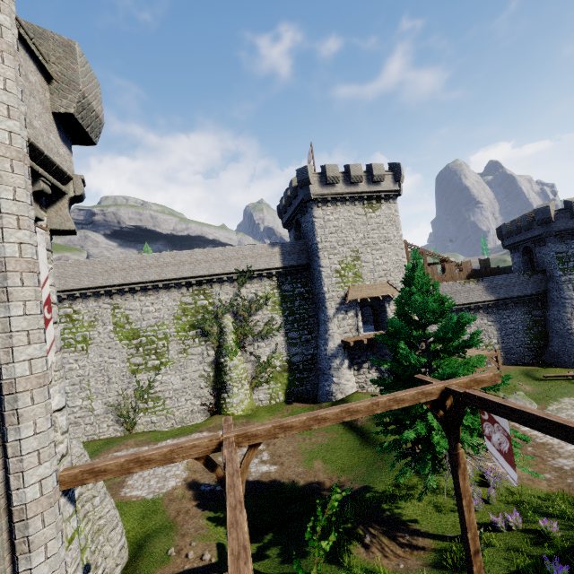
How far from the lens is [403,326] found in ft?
36.7

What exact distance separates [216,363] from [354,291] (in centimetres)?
1530

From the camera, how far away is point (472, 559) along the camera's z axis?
782 cm

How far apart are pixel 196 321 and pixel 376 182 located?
23.0 metres

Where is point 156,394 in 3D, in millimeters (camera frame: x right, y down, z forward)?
(-12134, 9966, 26688)

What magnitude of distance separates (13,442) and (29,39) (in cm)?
748

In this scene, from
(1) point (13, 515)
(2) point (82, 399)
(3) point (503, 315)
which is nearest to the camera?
(1) point (13, 515)

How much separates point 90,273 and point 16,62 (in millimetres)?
24420

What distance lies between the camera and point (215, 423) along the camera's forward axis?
2502cm

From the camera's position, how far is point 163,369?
88.5 feet

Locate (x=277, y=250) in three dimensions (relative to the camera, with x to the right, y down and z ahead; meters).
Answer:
(-0.98, -3.78, 29.84)

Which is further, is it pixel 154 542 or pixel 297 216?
pixel 297 216

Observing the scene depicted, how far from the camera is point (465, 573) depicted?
9250 mm

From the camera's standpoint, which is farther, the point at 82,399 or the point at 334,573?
the point at 82,399

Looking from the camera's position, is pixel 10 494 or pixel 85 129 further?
pixel 85 129

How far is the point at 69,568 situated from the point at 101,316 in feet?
78.7

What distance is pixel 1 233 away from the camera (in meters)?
4.69

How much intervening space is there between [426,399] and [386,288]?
2226 cm

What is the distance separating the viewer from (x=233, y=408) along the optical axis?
26.8 metres

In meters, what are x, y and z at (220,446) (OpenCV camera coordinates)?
(-1.55, 3.68, 6.64)

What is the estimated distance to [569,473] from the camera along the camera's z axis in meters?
14.6

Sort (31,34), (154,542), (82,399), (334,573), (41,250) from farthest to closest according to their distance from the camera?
(82,399), (154,542), (334,573), (31,34), (41,250)

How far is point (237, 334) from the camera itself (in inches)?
1118
